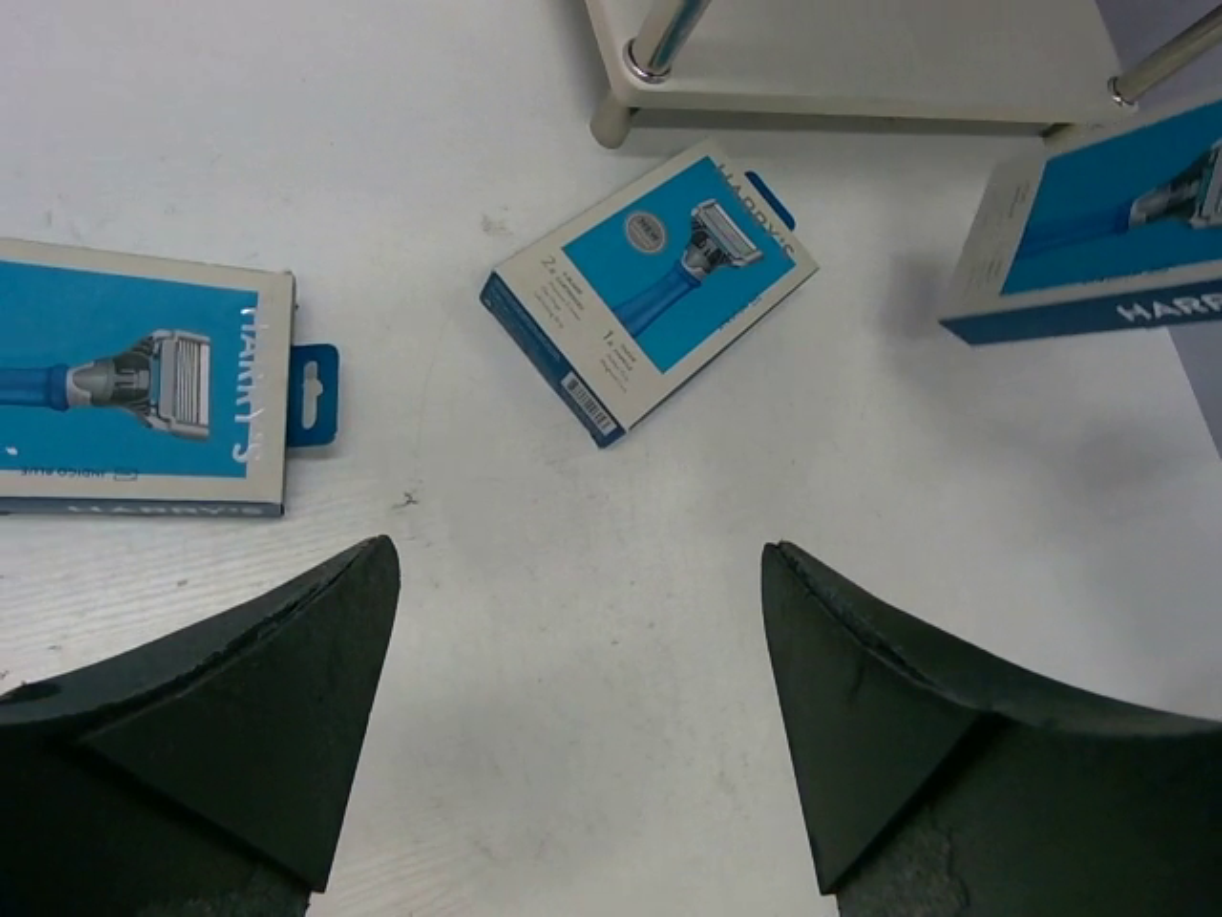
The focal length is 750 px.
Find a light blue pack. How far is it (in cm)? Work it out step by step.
Pixel: (149, 371)
Endpoints: (166, 513), (169, 259)
Span in the image = √((169 − 166)² + (513 − 259)²) = 254 px
True span ≈ 11.4 cm
Depth = focal length × true span ÷ span in the image = 750 × 11.4 ÷ 254 = 33.7 cm
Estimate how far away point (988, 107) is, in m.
0.556
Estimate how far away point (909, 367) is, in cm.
54.0
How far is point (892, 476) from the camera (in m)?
0.508
